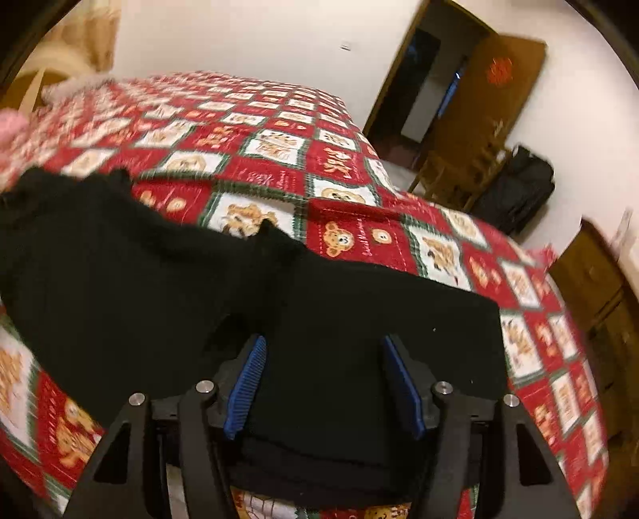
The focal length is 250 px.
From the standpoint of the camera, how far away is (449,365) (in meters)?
0.122

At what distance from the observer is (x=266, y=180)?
24.6 centimetres

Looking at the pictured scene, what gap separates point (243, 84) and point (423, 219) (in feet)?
3.242

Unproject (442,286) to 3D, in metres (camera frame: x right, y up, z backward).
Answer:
(0.083, -0.008, -0.154)

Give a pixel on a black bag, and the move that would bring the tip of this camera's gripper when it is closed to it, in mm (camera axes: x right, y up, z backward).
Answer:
(515,188), offset (1268, 601, -1033)

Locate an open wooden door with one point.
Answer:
(479,91)

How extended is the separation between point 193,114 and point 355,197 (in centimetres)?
38.8

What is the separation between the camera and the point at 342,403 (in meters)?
0.099

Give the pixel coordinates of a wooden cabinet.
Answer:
(600, 287)

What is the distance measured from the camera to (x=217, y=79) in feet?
2.580

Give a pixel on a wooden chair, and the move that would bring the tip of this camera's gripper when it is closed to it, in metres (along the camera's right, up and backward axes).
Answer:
[459, 175], offset (1.006, 0.758, -1.354)

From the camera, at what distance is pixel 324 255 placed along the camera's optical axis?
0.647 ft

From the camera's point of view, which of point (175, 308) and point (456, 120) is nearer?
point (175, 308)

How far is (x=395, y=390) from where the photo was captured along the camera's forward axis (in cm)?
8.8

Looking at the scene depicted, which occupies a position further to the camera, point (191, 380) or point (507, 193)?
point (507, 193)

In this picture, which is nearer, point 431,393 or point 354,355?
point 431,393

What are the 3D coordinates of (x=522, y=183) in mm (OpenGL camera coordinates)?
(1314, 596, -1116)

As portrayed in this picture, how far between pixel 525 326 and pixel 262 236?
306 millimetres

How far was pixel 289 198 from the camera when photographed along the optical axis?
0.212 meters

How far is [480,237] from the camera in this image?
30.6 cm

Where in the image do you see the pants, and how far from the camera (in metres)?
(120, 260), 0.118 metres

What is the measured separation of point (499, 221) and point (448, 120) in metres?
1.407
